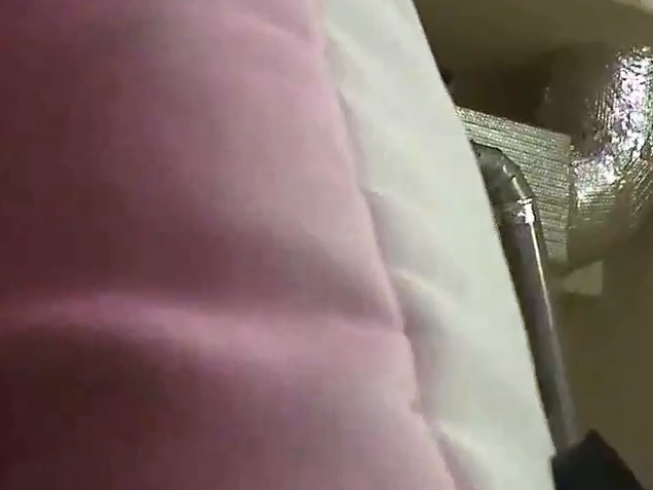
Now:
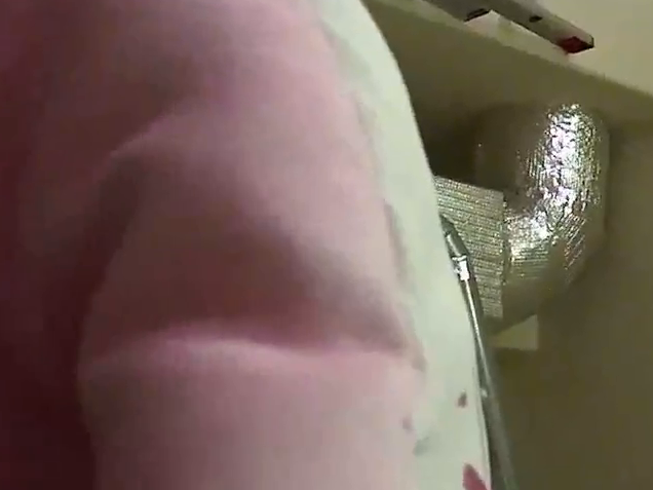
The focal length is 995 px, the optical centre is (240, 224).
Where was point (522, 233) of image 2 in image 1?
[588, 177]
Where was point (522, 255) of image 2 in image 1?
[587, 199]
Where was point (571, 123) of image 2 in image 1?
[641, 66]
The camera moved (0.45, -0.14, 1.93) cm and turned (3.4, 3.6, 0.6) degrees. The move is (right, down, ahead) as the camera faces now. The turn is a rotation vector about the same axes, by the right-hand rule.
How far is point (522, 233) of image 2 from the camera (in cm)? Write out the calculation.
Same point in image 1: (588, 177)
Lens distortion: small
Corrected for the turn = (588, 177) rotated by (-3.4, -3.6, -0.6) degrees = (519, 233)
Shift in x = 519 - 522 = -3 px, too small to triangulate
Depth by eye ≈ 255.2 cm
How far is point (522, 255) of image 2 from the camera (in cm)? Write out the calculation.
Same point in image 1: (587, 199)
Lens distortion: small
Corrected for the turn = (587, 199) rotated by (-3.4, -3.6, -0.6) degrees = (518, 255)
Shift in x = 518 - 522 = -4 px, too small to triangulate
Depth by eye ≈ 254.6 cm
